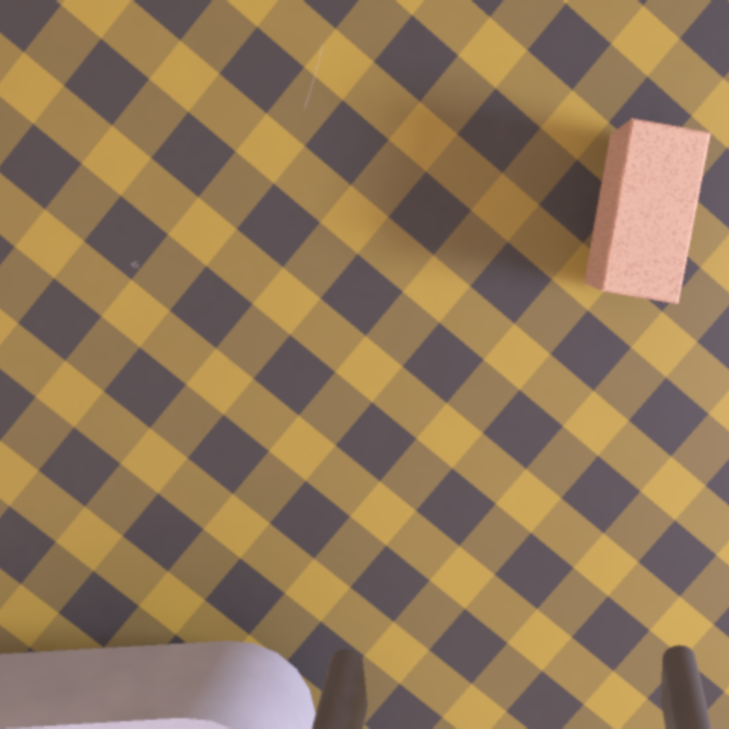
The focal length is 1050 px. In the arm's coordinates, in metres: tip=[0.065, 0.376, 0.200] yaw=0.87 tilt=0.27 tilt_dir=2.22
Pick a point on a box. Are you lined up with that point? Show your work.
Box: at (646, 210)
Spot straight below the gripper: (491, 404)
Offset right in the picture ≈ 0.059 m
Offset up in the picture ≈ 0.082 m
Picture right, in the arm's axes = (cos(yaw), sin(yaw)) = (cos(0.87), sin(0.87)) = (0.645, 0.764)
Picture up, in the arm's axes = (-sin(yaw), cos(yaw)) = (-0.764, 0.645)
Move = offset right × picture right + offset up × picture up = 0.059 × (0.645, 0.764) + 0.082 × (-0.764, 0.645) = (-0.025, 0.098) m
Goal = tip + move = (0.065, 0.376) + (-0.025, 0.098) = (0.040, 0.474) m
Distance to move = √((-0.025)² + 0.098²) = 0.101 m
Lined up (within 0.02 m)? 0.101 ≥ 0.02, so no
